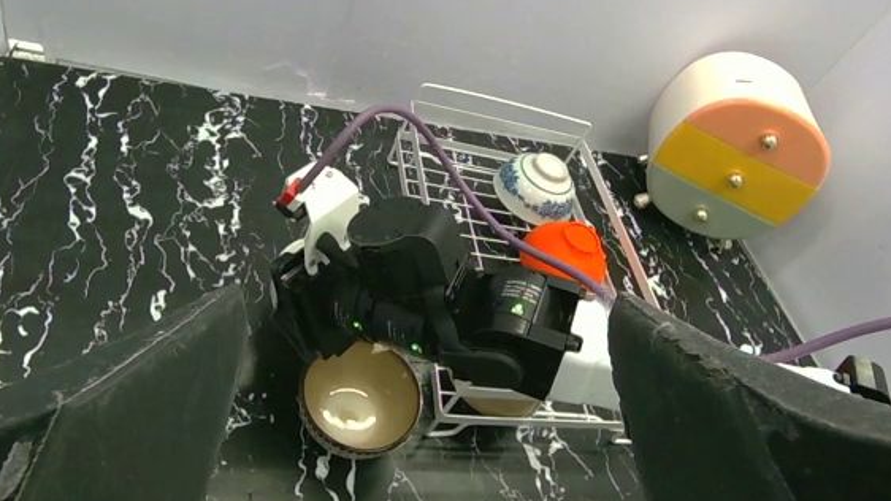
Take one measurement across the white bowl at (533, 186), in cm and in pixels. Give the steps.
True size ≈ 9.9 cm
Opposite edges: (497, 195), (572, 182)
Apparent size = √((572 − 497)² + (195 − 182)²) = 76 px
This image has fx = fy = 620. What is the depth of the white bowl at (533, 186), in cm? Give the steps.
Depth = focal length × true size / apparent size = 620 × 9.9 / 76 = 80.8 cm
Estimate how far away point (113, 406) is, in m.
0.09
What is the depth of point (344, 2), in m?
0.81
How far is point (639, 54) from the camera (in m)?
0.96
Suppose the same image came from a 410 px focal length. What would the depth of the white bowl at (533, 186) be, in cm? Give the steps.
Depth = focal length × true size / apparent size = 410 × 9.9 / 76 = 53.4 cm
